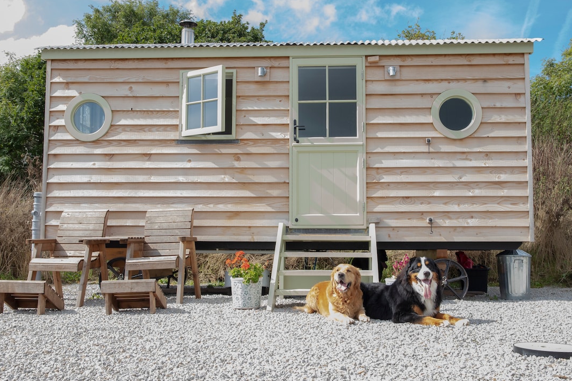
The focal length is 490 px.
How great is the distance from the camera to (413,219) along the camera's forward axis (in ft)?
19.4

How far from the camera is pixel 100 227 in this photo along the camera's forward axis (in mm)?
5863

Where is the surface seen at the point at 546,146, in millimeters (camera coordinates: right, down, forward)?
(4752, -805, 8936)

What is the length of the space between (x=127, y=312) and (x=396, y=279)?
259 centimetres

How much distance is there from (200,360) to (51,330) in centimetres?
167

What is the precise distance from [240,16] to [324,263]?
11.6 metres

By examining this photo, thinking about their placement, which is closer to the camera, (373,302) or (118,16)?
(373,302)

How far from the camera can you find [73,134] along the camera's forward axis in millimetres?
6261

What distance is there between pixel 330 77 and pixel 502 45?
2097mm

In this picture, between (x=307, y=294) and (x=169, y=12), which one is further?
(x=169, y=12)

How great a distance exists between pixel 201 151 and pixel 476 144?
133 inches

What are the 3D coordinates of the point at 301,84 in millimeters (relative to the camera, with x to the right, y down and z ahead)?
(193, -1320, 6115)

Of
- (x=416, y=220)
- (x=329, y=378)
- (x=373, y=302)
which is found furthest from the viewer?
(x=416, y=220)

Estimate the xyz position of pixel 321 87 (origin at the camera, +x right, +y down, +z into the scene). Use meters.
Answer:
(0.44, -1.28, 6.09)

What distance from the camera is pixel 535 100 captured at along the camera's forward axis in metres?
12.5

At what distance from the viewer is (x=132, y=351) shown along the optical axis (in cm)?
316

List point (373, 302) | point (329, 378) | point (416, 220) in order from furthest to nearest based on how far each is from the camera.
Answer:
1. point (416, 220)
2. point (373, 302)
3. point (329, 378)

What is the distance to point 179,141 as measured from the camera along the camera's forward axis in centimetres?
618

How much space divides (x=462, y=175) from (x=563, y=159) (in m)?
4.04

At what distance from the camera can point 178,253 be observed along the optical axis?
5.68 metres

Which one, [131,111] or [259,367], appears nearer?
[259,367]

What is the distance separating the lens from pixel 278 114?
609 cm

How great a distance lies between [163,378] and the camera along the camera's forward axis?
2.62 meters
